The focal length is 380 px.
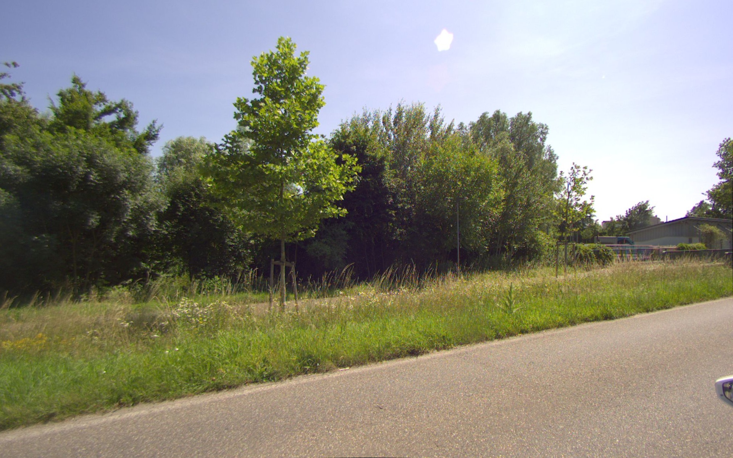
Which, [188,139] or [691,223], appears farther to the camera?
[691,223]

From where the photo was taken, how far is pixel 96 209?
52.4ft

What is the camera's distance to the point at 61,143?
612 inches

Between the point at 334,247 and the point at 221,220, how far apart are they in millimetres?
5330

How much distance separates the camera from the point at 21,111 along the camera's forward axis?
1740cm

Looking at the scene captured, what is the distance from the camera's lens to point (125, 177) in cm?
1592

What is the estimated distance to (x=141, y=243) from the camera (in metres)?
21.0

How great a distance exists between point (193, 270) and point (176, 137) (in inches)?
704

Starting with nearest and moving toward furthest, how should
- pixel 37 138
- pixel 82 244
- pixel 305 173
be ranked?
pixel 305 173 < pixel 37 138 < pixel 82 244

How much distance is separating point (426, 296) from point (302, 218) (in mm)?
4491

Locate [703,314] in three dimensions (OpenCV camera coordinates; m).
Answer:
(6.45, 1.53, 7.26)

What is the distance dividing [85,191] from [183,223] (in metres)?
4.24

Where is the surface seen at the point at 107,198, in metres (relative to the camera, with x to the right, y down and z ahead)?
(-11.21, -1.38, 16.06)

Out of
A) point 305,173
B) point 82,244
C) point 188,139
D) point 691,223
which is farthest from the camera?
point 691,223

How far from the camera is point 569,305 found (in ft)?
23.7

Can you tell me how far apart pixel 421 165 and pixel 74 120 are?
17.7m

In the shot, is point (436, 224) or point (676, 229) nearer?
point (436, 224)

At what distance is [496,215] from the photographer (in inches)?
964

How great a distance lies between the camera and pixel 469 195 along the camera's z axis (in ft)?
66.2

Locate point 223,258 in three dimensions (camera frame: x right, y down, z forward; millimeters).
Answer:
(-7356, 1288, 19019)

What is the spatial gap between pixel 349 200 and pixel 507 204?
11079 millimetres

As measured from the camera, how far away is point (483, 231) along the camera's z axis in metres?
25.8

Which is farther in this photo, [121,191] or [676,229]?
[676,229]
